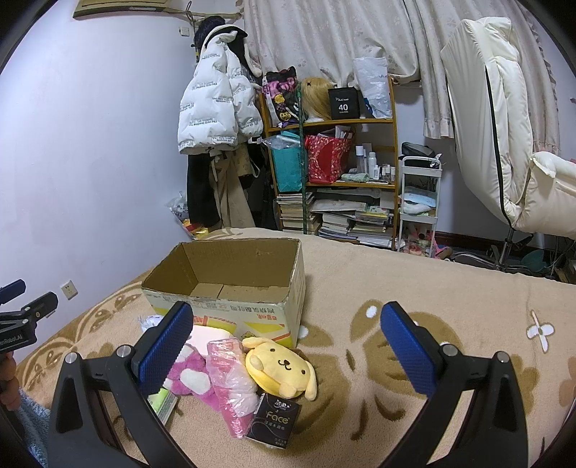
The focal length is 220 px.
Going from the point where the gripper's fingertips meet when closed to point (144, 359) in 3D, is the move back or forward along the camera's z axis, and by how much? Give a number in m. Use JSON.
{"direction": "back", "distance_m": 0.071}

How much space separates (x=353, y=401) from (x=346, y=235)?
103.5cm

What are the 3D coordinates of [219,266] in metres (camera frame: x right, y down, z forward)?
(-0.132, 0.056, 0.418)

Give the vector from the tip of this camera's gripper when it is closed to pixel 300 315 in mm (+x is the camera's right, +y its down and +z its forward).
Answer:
(19, 84, 202)

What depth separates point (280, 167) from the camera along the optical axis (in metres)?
1.13

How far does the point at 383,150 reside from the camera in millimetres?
1067

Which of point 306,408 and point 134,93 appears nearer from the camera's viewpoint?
point 306,408

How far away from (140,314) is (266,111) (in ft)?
3.59

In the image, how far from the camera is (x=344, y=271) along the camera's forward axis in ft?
1.48

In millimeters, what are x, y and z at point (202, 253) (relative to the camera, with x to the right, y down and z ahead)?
(-163, 29, 407)

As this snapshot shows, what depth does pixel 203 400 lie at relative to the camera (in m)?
0.21

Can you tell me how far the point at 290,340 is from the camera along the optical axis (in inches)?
11.04

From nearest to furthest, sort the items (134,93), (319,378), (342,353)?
(319,378) → (342,353) → (134,93)

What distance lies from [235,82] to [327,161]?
0.64 m

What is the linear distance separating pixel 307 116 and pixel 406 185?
63.0cm

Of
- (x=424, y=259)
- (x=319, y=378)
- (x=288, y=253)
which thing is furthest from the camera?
(x=424, y=259)

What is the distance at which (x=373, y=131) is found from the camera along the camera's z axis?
1.09 metres

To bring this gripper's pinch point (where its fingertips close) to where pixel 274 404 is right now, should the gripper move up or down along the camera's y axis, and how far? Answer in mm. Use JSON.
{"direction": "down", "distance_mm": 152}

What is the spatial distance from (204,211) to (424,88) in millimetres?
1377

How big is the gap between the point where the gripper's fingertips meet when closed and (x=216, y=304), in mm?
164

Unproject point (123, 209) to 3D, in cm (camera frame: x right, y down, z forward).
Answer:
(-93.9, -16.7, 101.3)

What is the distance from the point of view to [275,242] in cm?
36.7

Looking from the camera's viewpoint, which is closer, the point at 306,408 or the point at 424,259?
the point at 306,408

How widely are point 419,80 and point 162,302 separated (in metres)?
1.36

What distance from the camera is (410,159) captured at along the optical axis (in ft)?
2.68

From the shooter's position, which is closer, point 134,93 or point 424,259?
point 424,259

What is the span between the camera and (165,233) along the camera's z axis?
4.178 ft
